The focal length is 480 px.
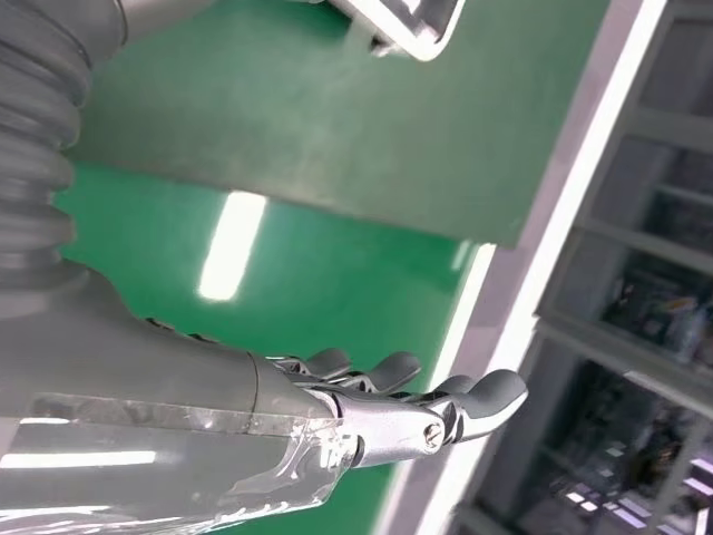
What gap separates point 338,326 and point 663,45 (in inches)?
95.90

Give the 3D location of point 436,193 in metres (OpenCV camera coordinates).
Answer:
(0.081, -0.074, 0.479)

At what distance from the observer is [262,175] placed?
339 millimetres

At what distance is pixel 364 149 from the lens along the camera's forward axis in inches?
15.50

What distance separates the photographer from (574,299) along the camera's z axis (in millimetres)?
2405

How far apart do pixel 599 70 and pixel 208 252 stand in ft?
7.09

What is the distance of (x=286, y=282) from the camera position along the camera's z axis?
0.45 metres

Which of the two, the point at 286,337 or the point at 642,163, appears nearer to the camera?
the point at 286,337

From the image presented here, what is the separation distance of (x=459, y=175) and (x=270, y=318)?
0.24m

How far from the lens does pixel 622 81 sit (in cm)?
208.3

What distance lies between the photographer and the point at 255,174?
335 millimetres

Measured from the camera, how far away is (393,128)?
40.7 cm

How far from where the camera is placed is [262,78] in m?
0.31

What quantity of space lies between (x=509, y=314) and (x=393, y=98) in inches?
83.52

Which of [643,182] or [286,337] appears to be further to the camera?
[643,182]

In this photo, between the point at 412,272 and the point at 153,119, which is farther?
the point at 412,272

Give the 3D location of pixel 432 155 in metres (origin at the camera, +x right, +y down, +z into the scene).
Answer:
(0.073, -0.106, 0.454)

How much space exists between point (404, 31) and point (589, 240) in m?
2.39

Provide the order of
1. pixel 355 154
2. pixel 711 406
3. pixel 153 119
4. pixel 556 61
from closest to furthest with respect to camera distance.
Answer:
pixel 153 119 < pixel 355 154 < pixel 556 61 < pixel 711 406

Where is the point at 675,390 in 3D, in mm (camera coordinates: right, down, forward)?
(1422, 549, 2008)

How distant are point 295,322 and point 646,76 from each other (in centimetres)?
242.6

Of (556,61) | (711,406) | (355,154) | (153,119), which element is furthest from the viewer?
(711,406)

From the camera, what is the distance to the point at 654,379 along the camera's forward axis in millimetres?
2054
